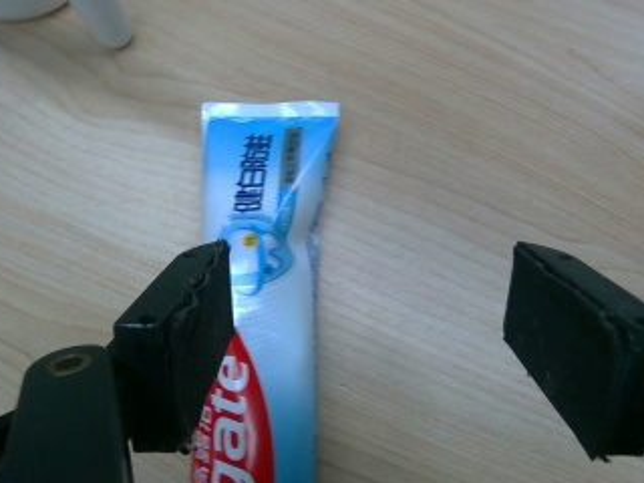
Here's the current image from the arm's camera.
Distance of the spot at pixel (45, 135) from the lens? Roughly 7.5 inches from the viewpoint.
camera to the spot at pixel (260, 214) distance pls Its depth is about 6.4 inches.
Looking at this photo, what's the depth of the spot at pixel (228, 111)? About 7.4 inches.
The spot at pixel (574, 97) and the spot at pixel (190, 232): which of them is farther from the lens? the spot at pixel (574, 97)
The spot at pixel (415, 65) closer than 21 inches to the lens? Yep.
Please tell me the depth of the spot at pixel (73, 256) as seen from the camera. Its depth is about 6.9 inches.
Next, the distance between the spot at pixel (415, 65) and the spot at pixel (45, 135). They're about 6.8 inches apart.
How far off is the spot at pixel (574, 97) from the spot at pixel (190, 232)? Around 7.7 inches.
